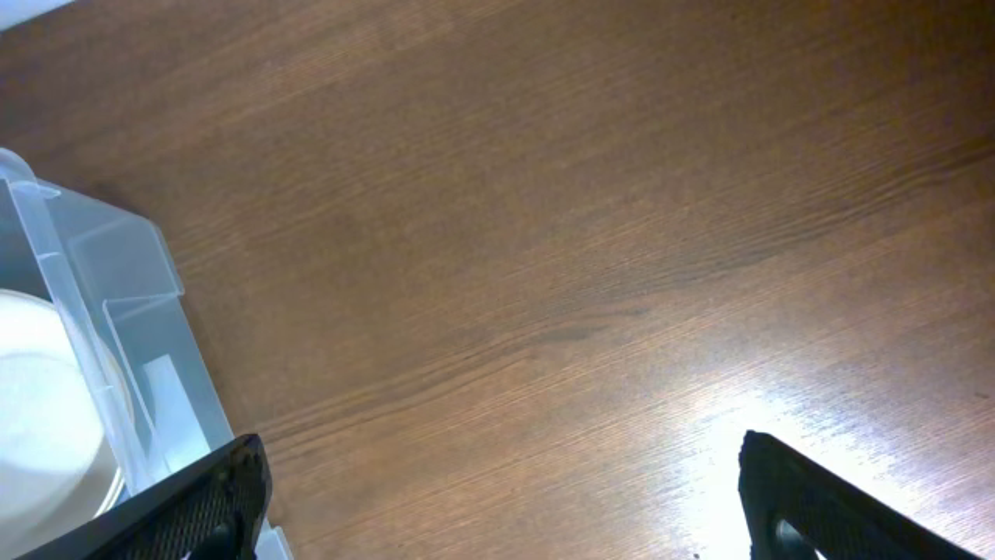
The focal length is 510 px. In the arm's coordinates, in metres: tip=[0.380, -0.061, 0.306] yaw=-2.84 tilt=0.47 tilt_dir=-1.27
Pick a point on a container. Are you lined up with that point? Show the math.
Container: at (84, 254)
Where the gripper would land: (494, 338)
Offset right in the image: about -0.251 m
Offset up in the image: about 0.057 m
Image right, in the arm's axes = (cos(yaw), sin(yaw)) = (cos(-2.84), sin(-2.84)) = (-0.955, -0.297)
Image up, in the arm's axes = (-sin(yaw), cos(yaw)) = (0.297, -0.955)
Move = offset right * image right + offset up * image up = -0.251 * (-0.955, -0.297) + 0.057 * (0.297, -0.955) = (0.257, 0.020) m
New position = tip + move = (0.380, -0.061) + (0.257, 0.020) = (0.637, -0.041) m
Length of the move = sqrt(0.257^2 + 0.020^2) = 0.258 m
Lined up (within 0.02 m)? 0.258 >= 0.02, so no
